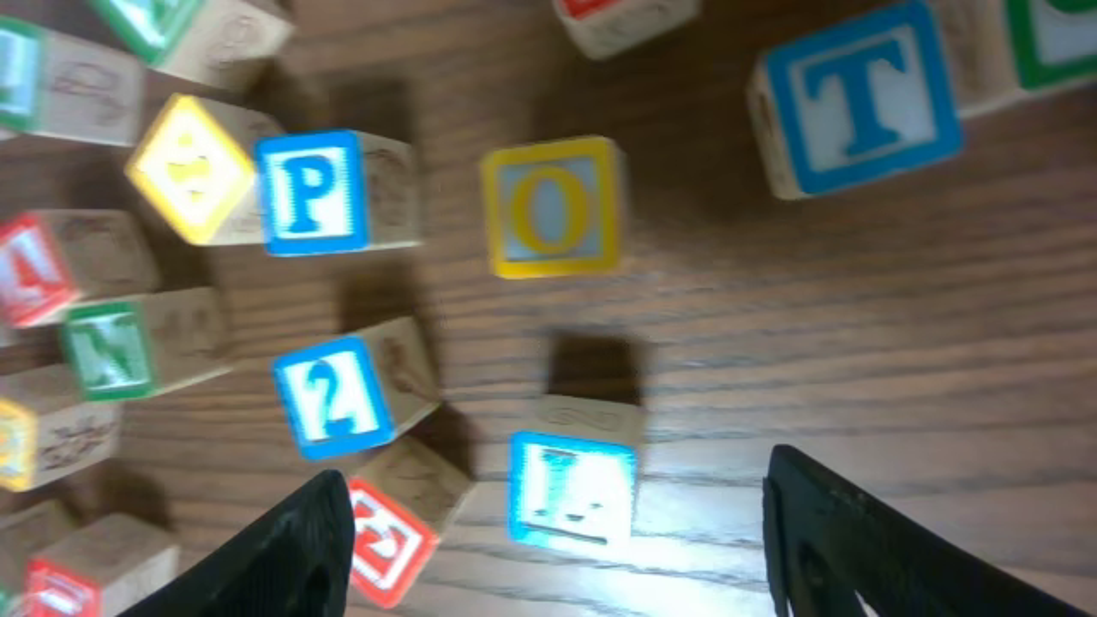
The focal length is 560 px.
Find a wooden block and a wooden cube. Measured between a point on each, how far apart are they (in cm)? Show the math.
Wooden block: pixel (146, 341), depth: about 16.3 cm
Wooden cube: pixel (59, 429), depth: about 18.7 cm
Difference in the image plane: about 5.7 cm
Depth difference = 18.7 - 16.3 = 2.4 cm
Distance = sqrt(difference in the image plane^2 + depth difference^2) = sqrt(5.7^2 + 2.4^2) = 6.2 cm
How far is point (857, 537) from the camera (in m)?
0.07
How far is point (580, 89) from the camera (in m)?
0.15
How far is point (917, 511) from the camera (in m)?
0.14
